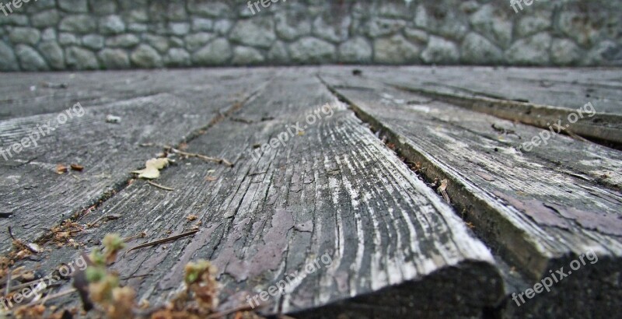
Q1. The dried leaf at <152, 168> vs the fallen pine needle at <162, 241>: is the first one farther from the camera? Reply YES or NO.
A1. YES

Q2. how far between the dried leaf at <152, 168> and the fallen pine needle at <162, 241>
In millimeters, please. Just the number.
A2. 121

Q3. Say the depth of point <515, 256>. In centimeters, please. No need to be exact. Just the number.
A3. 17

